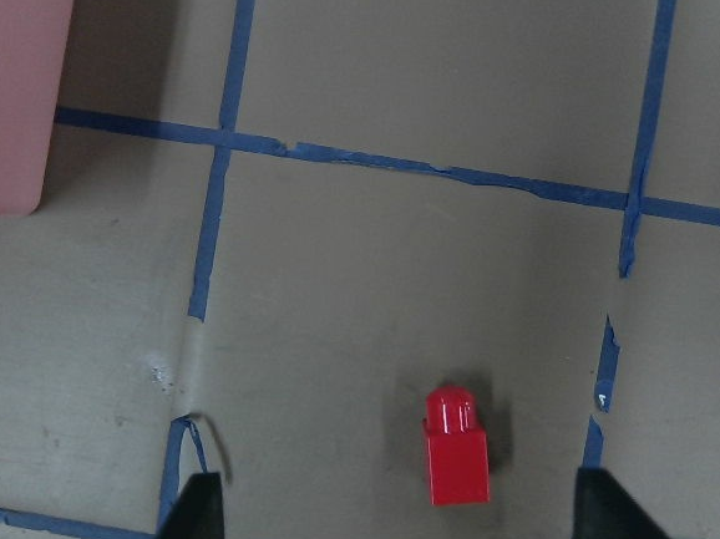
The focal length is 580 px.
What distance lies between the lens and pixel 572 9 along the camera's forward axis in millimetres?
328

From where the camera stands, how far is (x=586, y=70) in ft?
1.077

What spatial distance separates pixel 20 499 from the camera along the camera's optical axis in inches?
13.34

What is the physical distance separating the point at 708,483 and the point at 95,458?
35.6 centimetres

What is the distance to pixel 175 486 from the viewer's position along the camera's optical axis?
337 mm

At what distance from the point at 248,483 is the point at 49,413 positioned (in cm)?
12.5

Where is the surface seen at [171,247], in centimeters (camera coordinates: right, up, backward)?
(-10.9, 1.3, -33.4)

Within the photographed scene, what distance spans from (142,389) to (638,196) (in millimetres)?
305

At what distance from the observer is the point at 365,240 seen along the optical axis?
13.08 inches

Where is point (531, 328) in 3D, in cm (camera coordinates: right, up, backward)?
(9.8, -3.3, -33.2)

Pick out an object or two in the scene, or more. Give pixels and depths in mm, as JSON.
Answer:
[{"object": "red block", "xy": [456, 456], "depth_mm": 303}]

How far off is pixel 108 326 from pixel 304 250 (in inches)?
4.83

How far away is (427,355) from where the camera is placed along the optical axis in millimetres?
333

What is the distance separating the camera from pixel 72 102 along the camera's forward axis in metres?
0.334

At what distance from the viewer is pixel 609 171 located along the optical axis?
329 millimetres
